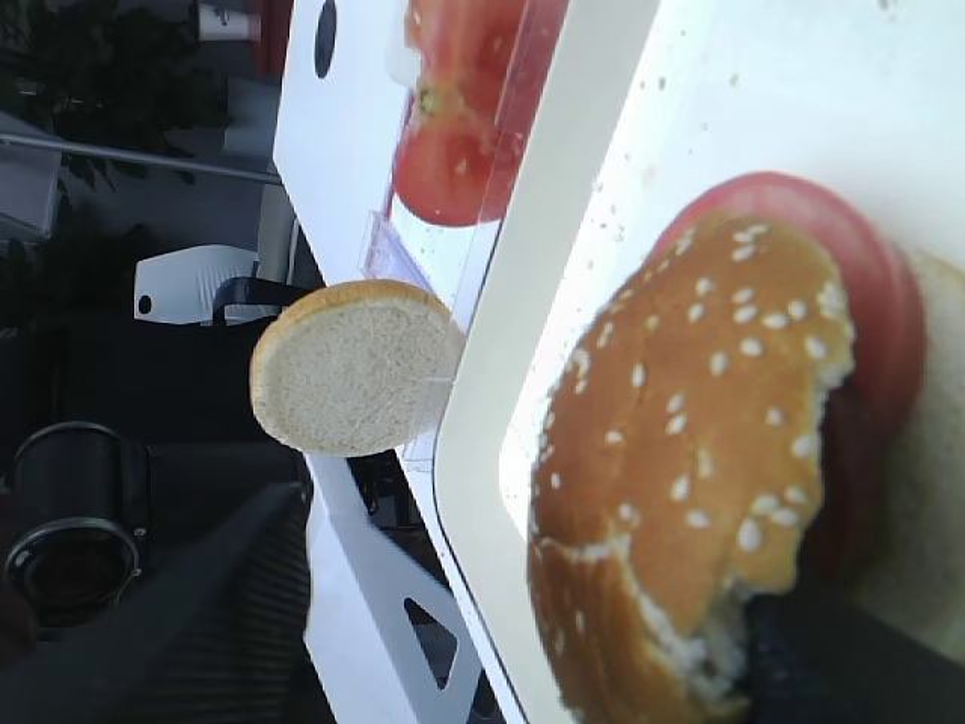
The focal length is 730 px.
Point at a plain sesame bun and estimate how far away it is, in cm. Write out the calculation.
Pixel: (347, 365)
Opposite edges: (251, 368), (453, 368)
Size in pixels = 453 - 251 = 202 px
Actual size ~ 7.4 cm
Distance from the camera = focal length * actual size / size in pixels = 730 * 7.4 / 202 = 26.7 cm
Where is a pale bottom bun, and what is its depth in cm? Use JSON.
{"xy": [912, 589], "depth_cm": 12.4}
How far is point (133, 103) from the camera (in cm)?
272.5
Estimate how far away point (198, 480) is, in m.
0.425
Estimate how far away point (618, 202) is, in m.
0.224
